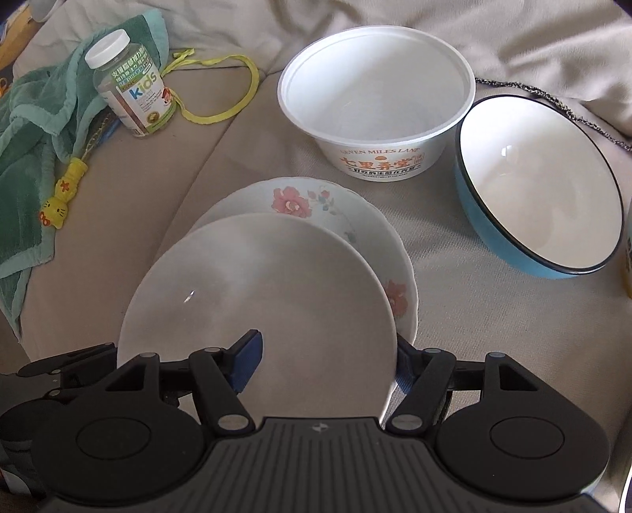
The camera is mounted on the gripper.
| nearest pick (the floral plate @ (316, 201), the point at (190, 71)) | floral plate @ (316, 201) |
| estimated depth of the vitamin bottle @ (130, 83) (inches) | 9.7 |
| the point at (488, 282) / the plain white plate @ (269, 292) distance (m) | 0.158 |
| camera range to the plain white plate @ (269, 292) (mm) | 157 |
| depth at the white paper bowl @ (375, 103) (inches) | 10.4 |
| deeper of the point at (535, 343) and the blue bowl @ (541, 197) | blue bowl @ (541, 197) |
